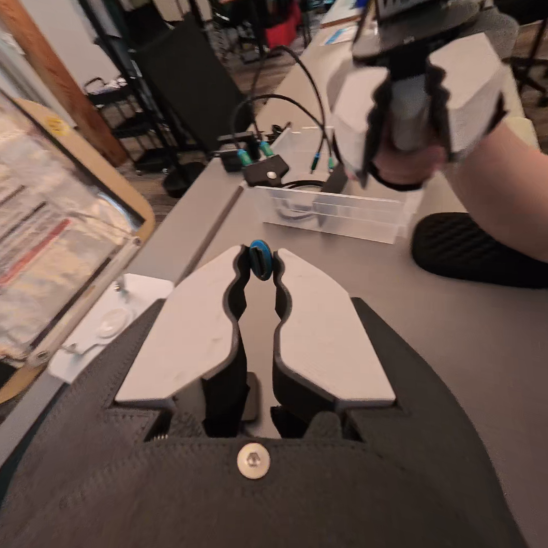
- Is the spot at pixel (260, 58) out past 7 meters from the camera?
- No.
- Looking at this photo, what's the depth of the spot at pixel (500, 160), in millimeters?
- I'd say 283 millimeters.
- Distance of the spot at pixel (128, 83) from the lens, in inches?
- It's about 64.6 inches away.
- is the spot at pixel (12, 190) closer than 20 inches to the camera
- Yes.
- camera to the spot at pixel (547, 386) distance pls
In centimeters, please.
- Roughly 31.2 centimeters from the viewpoint.
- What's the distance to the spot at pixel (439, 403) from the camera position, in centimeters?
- It's roughly 6.6 centimeters from the lens.
